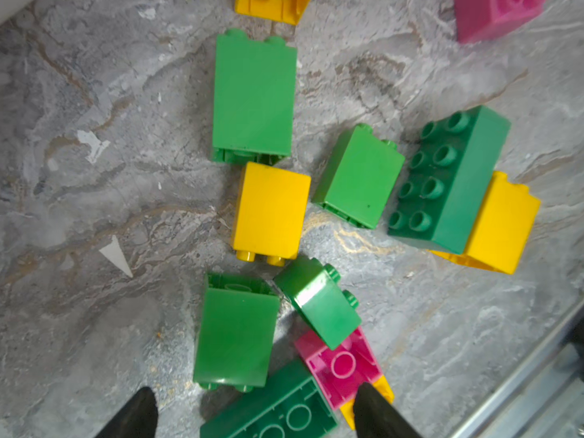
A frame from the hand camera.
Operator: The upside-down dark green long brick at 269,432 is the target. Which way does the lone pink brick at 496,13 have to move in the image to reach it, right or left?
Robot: left
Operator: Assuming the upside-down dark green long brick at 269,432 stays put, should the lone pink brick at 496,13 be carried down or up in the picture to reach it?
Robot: down
